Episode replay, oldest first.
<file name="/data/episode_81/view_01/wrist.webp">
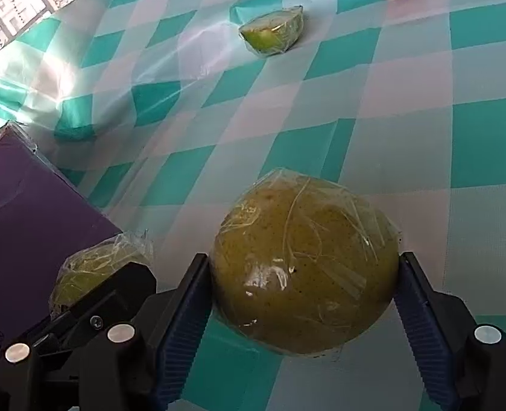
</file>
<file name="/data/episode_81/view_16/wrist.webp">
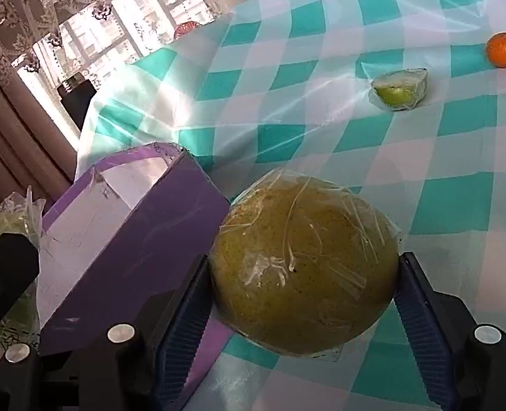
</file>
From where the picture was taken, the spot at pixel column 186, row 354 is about 92 millimeters away.
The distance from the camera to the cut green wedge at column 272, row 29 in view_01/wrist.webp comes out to 294 millimeters.
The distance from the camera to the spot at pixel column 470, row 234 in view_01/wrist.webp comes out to 125 millimeters.
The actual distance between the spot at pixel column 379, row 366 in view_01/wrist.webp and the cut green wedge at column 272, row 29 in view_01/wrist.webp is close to 275 millimeters.
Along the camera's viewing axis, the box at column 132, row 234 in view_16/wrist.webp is 208 millimeters out.
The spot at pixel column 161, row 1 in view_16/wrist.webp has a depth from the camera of 1253 millimeters.
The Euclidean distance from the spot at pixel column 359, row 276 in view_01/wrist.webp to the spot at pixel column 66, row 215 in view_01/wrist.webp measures 198 millimeters.
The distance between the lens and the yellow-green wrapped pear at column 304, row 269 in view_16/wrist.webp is 98 millimeters.
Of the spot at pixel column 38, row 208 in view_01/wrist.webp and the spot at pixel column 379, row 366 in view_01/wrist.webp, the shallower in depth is the spot at pixel column 379, row 366 in view_01/wrist.webp.
